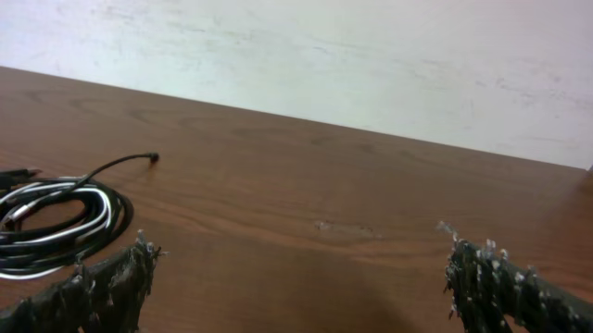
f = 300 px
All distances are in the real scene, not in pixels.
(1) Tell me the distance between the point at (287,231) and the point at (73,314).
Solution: The point at (73,314) lies at a distance from the point at (287,231) of about 28.1 cm.
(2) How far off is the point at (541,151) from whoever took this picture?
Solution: The range from the camera to the point at (541,151) is 60.1 cm.
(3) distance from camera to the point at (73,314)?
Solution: From the viewpoint of this photo, the point at (73,314) is 6.8 cm away.
